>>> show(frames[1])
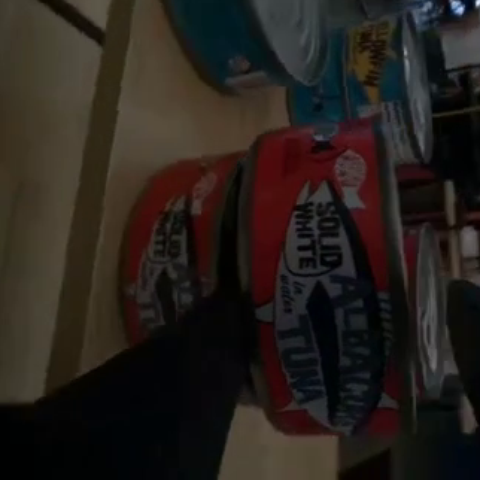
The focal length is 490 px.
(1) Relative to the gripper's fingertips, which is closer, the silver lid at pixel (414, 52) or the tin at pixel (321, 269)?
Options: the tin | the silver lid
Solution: the tin
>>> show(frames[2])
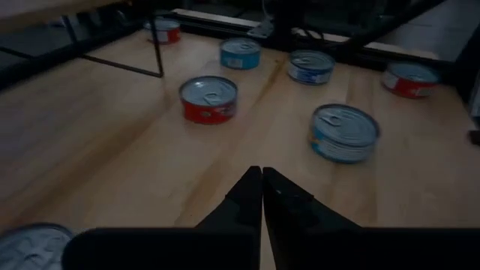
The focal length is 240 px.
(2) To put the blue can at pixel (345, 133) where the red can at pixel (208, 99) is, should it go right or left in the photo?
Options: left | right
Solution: left
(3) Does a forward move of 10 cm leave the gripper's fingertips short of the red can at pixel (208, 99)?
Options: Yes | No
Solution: Yes
